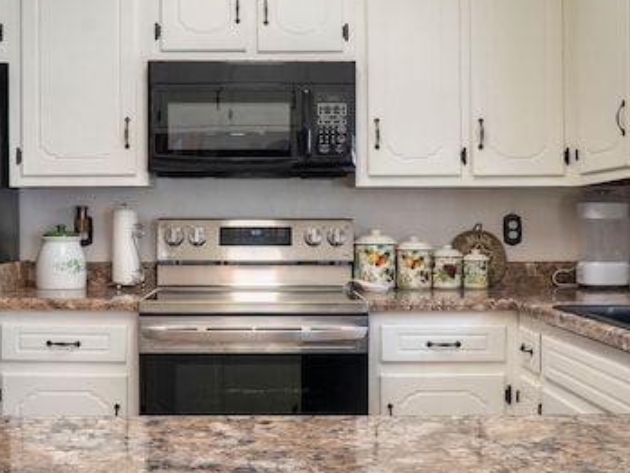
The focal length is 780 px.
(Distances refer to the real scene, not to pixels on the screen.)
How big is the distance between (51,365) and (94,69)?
1.08 m

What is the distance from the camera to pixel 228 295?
293 centimetres

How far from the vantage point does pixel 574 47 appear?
9.37 feet

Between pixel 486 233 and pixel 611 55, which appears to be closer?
pixel 611 55

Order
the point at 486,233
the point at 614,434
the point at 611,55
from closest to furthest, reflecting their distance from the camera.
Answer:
1. the point at 614,434
2. the point at 611,55
3. the point at 486,233

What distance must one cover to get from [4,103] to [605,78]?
2.10 m

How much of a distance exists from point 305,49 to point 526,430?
7.35ft

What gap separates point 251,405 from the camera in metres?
2.50

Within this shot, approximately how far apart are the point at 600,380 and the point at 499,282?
1.20m

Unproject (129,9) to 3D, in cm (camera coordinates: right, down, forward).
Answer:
(-68, -83, 280)

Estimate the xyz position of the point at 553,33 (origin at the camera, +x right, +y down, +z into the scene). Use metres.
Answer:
(0.88, -0.75, 2.93)

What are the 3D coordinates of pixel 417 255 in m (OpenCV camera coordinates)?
(0.40, 0.07, 3.06)

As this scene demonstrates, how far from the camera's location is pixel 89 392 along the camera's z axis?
2566 mm

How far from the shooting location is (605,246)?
10.1ft

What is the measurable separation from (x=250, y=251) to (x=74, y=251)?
68 centimetres

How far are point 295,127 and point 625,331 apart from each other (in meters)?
1.37

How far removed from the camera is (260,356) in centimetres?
251

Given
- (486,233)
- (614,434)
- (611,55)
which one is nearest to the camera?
(614,434)

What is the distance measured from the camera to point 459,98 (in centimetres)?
292

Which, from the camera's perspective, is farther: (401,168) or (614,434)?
(401,168)

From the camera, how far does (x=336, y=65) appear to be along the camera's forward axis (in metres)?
2.85

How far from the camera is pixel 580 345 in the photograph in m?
2.19
